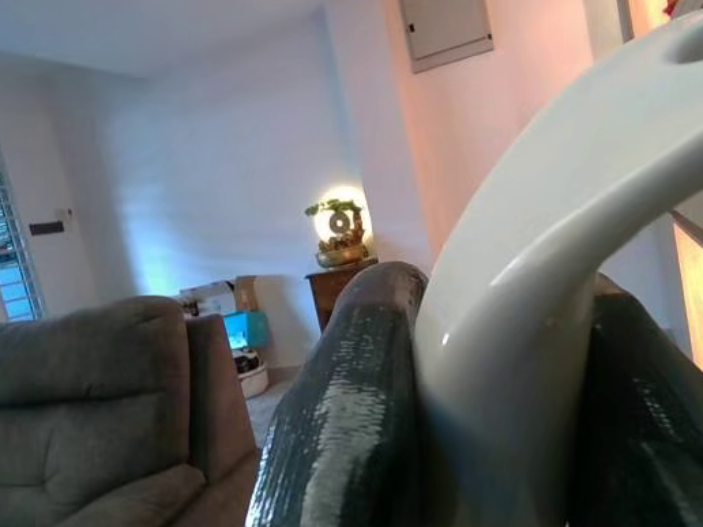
The z-distance from the camera to the point at (690, 371) is 60 mm.
The camera sees the point at (549, 441) at a depth of 61 mm.
From the lens, the point at (572, 470) is about 65 mm away.
In this image, the depth of the point at (500, 509) is roughly 64 mm.
The depth of the point at (307, 369) is 65 mm.
distance from the point at (307, 369) to the point at (500, 509) is roughly 28 mm
The estimated depth of the point at (538, 402) from the camera is 58 mm.
Along the camera's viewing axis, the point at (458, 505) is 65 mm out.
